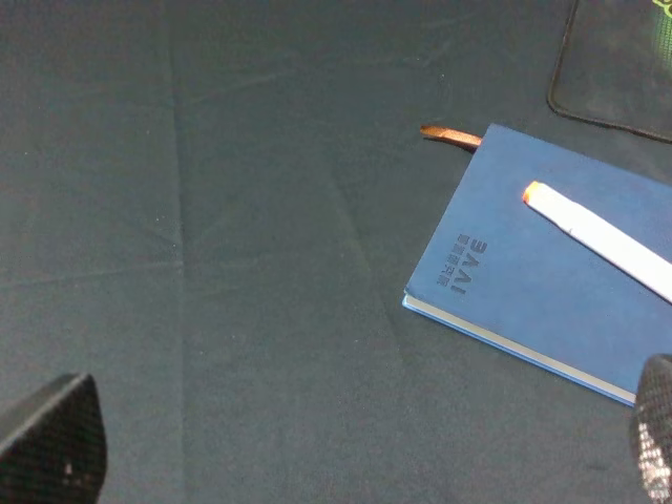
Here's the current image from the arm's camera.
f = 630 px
**Is the notebook located at 498,275 still farther away than 0.1 meters along the line the tool tip is pointing? Reply YES or NO.**
YES

**Would you say the pen located at 572,217 is less than 0.2 meters from the gripper's fingertips? Reply YES or NO.**
NO

**How far left/right must the TCP travel to sit in line with the notebook located at 498,275? In m, please. No need to be exact. Answer in a sentence.**
The lateral offset of the notebook located at 498,275 from the gripper fingertips is 0.09 meters to the right.

